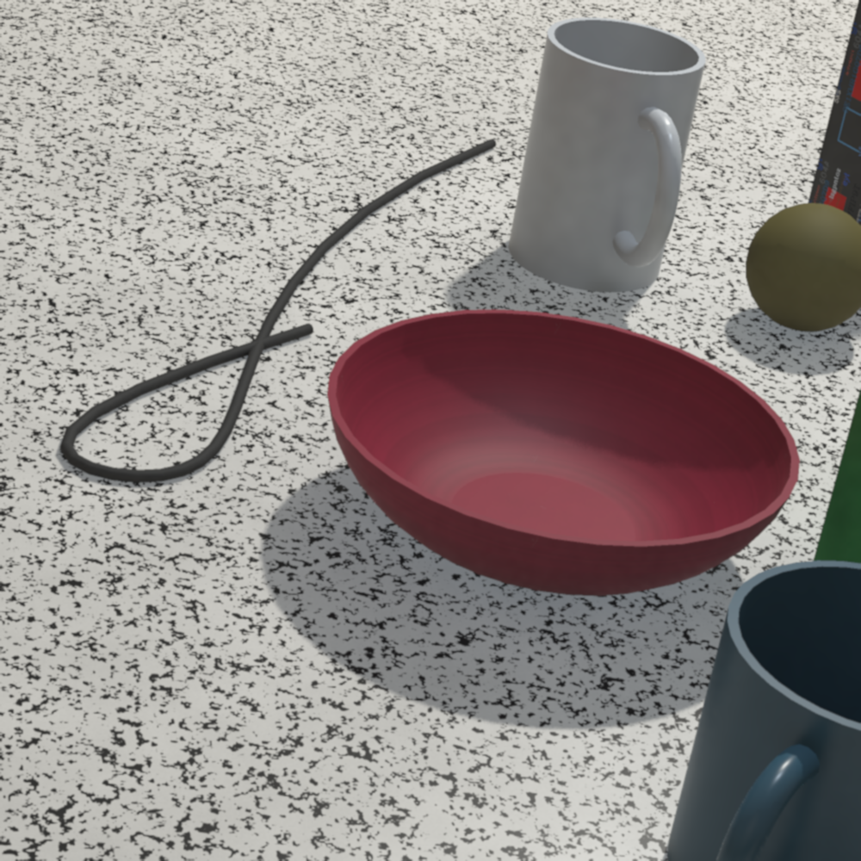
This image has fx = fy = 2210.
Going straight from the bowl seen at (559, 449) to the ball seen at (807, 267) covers 17.5 cm.
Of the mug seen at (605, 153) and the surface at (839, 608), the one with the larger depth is the mug seen at (605, 153).
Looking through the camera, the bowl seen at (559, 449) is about 84.1 cm away.
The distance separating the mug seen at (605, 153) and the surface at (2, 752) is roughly 43.1 cm.
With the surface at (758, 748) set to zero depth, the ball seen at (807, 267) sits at 35.8 cm.
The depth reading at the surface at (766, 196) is 112.5 cm.
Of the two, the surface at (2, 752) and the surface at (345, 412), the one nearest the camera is the surface at (2, 752).
